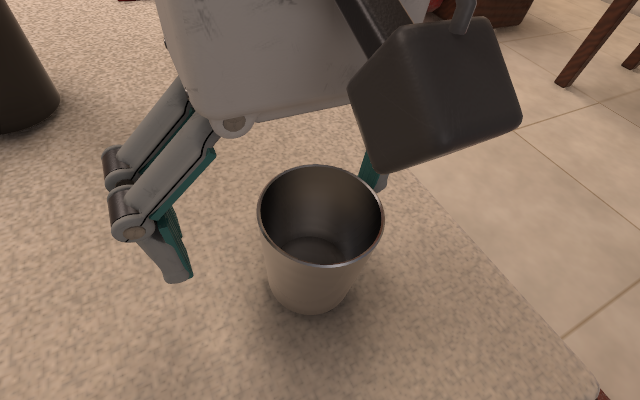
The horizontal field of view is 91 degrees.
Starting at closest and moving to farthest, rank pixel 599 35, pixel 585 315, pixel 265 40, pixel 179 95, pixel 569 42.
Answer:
1. pixel 265 40
2. pixel 179 95
3. pixel 585 315
4. pixel 599 35
5. pixel 569 42

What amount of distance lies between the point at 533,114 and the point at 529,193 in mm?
506

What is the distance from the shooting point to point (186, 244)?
0.784ft

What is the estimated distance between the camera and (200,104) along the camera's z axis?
0.313 ft

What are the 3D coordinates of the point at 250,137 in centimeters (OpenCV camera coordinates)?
(-7.1, -6.4, 32.3)

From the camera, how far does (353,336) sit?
21.0cm

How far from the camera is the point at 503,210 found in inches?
37.66

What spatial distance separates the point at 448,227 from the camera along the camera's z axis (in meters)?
0.28

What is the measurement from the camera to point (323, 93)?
11.1 cm

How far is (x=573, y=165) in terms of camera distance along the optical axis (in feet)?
3.72

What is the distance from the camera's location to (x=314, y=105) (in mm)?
120

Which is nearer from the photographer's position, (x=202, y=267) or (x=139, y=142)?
(x=139, y=142)

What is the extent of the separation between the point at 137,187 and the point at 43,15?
1.664 ft

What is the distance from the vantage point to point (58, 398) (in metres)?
0.17

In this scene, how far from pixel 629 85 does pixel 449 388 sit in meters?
2.16

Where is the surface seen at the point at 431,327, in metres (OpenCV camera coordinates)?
(0.077, 0.088, 0.220)

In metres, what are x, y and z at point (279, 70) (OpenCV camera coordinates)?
(-0.012, -0.039, 0.097)

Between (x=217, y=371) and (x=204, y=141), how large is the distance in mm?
146

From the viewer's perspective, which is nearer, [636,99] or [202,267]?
[202,267]

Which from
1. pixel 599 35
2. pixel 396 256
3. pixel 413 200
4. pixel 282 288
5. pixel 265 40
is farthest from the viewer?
pixel 599 35

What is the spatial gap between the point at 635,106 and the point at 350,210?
77.28 inches

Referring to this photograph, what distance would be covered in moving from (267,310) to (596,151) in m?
1.49
